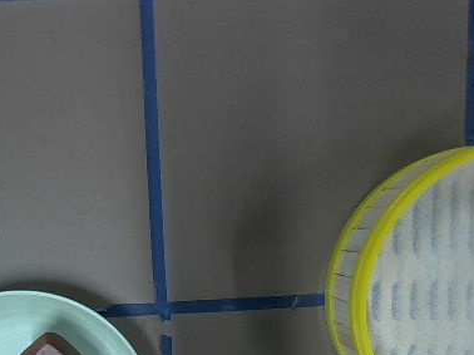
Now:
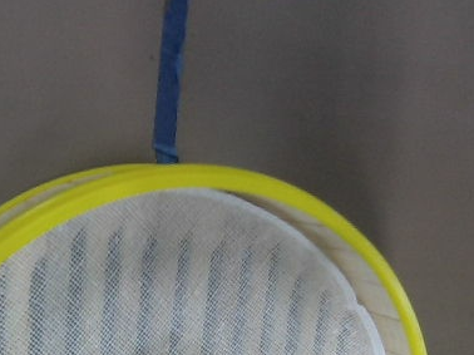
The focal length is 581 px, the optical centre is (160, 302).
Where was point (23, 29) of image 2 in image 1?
[395, 90]
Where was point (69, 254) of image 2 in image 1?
[433, 195]
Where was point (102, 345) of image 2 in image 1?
[450, 242]
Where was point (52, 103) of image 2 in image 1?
[410, 124]
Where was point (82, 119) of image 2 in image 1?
[425, 129]
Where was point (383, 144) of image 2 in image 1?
out of view
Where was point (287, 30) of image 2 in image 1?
out of view
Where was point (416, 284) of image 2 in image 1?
out of view
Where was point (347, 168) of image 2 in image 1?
out of view
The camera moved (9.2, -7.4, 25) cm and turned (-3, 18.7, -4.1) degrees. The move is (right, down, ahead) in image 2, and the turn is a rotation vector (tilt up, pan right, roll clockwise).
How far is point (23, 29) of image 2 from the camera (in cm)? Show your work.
Match in image 1: (395, 90)
Lens distortion: small
Without the rotation = (395, 90) rotated by (3, -18.7, 4.1) degrees = (211, 82)
Disparity in x = 211 - 23 = 188 px
Pixels from centre = 211 - 160 = 51 px
Depth = (focal length · move right - pixels from centre · move ahead) / disparity = (581 · 9.2 - 51 · 25) / 188 = (5345.2 - 1275) / 188 = 4070.2 / 188 = 21.6 cm
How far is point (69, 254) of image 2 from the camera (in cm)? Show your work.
Match in image 1: (433, 195)
Lens distortion: small
Without the rotation = (433, 195) rotated by (3, -18.7, 4.1) degrees = (235, 186)
Disparity in x = 235 - 69 = 166 px
Pixels from centre = 235 - 160 = 75 px
Depth = (focal length · move right - pixels from centre · move ahead) / disparity = (581 · 9.2 - 75 · 25) / 166 = (5345.2 - 1875) / 166 = 3470.2 / 166 = 20.9 cm
